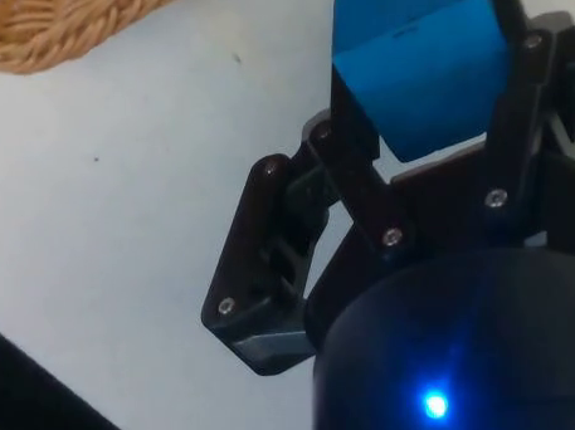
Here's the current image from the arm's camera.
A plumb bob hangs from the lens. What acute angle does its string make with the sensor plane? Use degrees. Approximately 44°.
